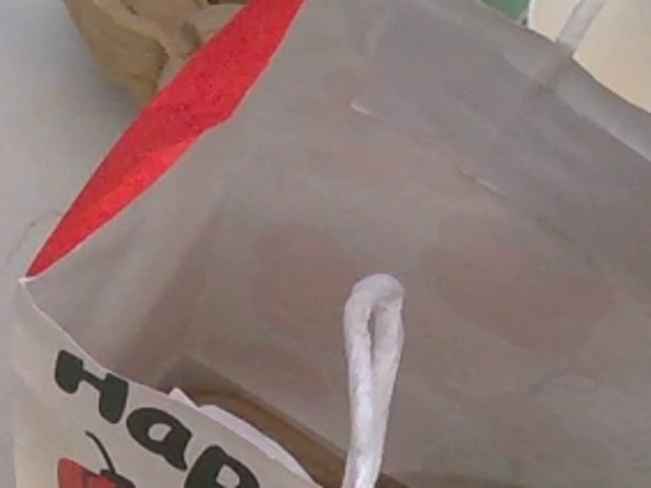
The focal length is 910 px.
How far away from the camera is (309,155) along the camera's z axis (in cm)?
25.5

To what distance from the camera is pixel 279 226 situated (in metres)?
0.284

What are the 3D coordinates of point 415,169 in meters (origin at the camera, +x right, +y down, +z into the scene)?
(0.024, -0.019, 0.242)

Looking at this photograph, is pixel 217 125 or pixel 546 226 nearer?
pixel 217 125

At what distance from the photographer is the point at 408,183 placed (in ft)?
0.809

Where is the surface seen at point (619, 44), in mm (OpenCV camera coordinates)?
(145, -97, 451)

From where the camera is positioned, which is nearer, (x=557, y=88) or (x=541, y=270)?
(x=557, y=88)

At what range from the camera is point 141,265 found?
0.242 m

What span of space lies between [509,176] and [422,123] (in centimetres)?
2.6

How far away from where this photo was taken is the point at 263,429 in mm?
366

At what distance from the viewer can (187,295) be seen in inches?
12.75

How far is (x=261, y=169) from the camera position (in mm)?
267

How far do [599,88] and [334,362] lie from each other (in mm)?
161

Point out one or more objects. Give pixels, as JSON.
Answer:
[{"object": "bag handle", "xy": [369, 420]}]

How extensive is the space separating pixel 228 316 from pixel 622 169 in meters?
0.170

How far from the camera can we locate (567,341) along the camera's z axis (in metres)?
0.266

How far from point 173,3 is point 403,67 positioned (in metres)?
0.305
